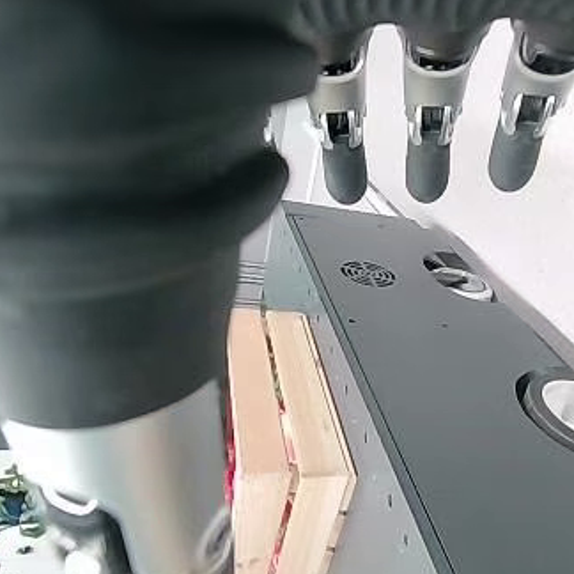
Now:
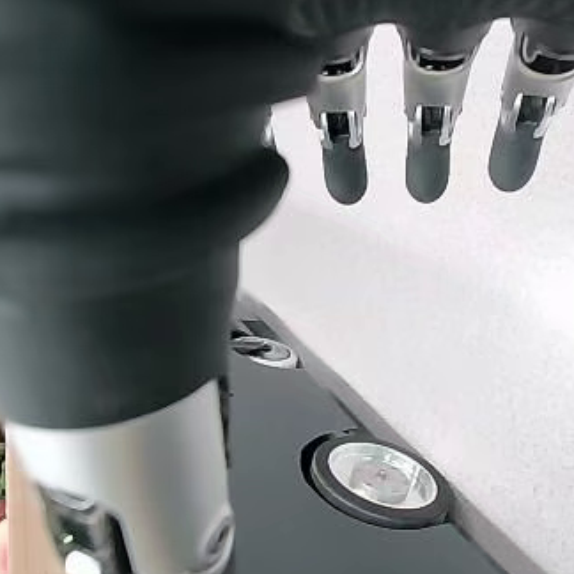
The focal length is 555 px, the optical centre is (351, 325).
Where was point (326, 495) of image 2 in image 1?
[545, 427]
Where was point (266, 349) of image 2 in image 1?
[464, 281]
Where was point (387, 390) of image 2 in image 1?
out of view
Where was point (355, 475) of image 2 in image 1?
[567, 411]
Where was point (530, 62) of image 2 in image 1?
on the gripper
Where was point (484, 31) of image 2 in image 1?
on the gripper
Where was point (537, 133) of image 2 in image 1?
on the gripper
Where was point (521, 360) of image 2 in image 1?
out of view
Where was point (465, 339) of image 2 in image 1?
out of view
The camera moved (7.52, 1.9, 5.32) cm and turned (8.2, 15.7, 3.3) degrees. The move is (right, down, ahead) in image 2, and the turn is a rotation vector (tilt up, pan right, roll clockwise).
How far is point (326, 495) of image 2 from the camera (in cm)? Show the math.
Same point in image 1: (545, 427)
Lens distortion: small
Corrected for the turn = (545, 427) rotated by (-8.2, -15.7, -3.3) degrees = (397, 497)
Shift in x = 397 - 326 = 71 px
Pixels from centre = 397 - 351 = 46 px
Depth = (focal length · move right - pixels from centre · move ahead) / shift = (555 · 7.52 - 46 · 5.32) / 71 = (4173.6 - 244.72) / 71 = 3928.88 / 71 = 55.3 cm
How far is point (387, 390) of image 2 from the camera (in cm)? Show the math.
Same point in image 1: out of view, so can't triangulate
Depth ≈ 79.1 cm
